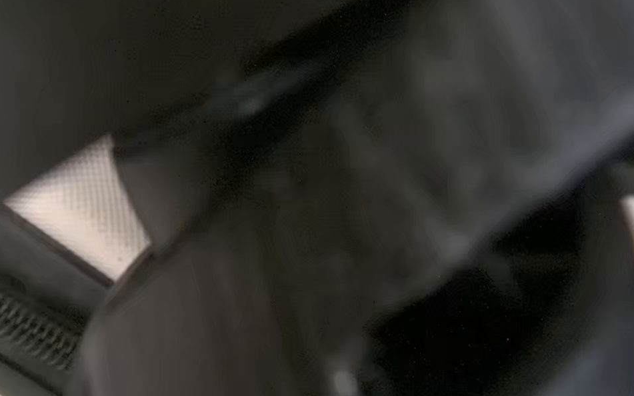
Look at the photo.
Q1. How far would I have to move to get from the spot at pixel (142, 37) to the spot at pixel (116, 70) in a straight line, in cm? Just the number.
A1. 0.3

Q2. please estimate depth for the spot at pixel (268, 6)
In cm, please. Just the number.
A2. 3.2

Q3. From where this photo was taken, how far away is the spot at pixel (173, 37), in cm? Just the number.
A3. 3.1

